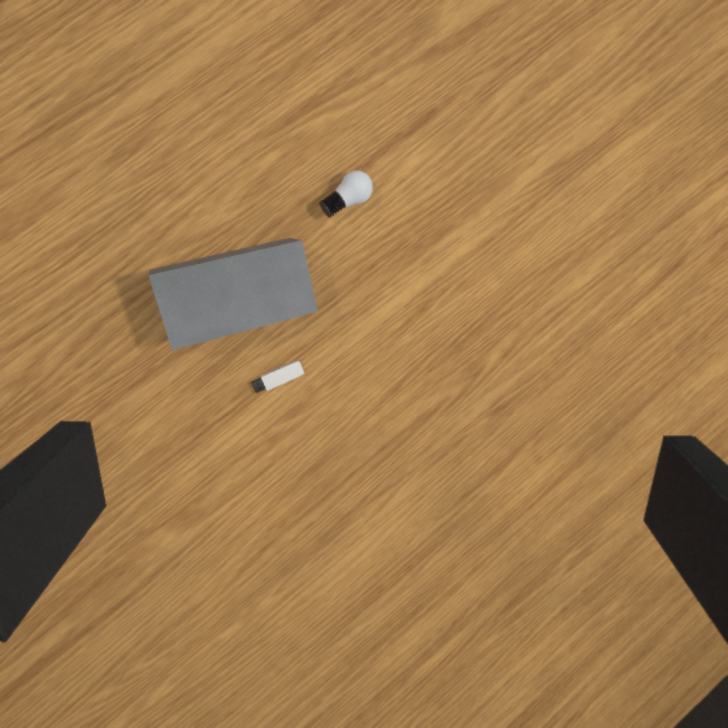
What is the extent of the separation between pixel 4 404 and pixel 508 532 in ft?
1.23

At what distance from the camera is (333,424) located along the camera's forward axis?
1.289 feet

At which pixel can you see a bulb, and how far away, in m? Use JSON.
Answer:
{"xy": [349, 193], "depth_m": 0.340}

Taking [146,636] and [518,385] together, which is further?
[518,385]

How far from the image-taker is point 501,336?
0.42 metres

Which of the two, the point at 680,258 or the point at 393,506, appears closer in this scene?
the point at 393,506

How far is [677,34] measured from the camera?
0.41 meters

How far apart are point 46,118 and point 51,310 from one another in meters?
0.10

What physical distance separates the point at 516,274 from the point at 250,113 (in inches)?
8.33

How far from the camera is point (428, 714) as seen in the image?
49.1 centimetres

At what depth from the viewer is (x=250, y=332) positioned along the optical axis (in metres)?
0.36

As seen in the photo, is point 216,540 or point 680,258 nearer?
point 216,540

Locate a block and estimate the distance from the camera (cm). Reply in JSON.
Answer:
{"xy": [233, 291], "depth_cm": 31.6}

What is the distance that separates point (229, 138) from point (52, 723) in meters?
0.40

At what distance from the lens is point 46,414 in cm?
33.0

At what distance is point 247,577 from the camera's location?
0.40 m

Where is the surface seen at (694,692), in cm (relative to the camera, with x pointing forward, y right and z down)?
(61.5, 35.9, 35.6)

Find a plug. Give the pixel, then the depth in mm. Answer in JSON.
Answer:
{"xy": [278, 376], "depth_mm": 366}

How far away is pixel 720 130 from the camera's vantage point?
441 millimetres

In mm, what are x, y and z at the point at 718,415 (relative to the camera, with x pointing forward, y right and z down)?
(519, 325, 47)
